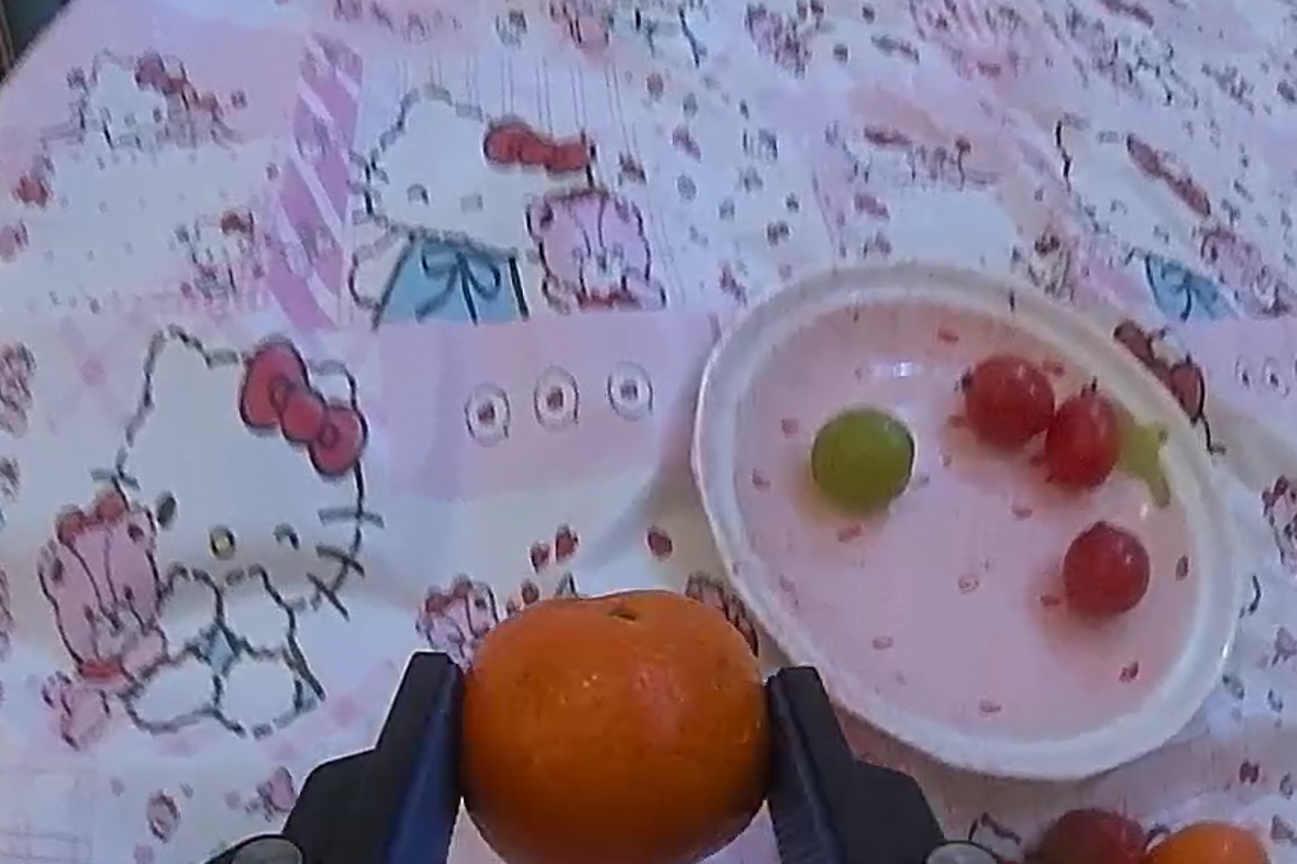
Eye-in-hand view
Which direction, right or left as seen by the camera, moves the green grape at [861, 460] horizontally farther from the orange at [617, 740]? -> right
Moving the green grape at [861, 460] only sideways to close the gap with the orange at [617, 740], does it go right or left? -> left
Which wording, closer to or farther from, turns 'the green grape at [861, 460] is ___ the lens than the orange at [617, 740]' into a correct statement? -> farther from
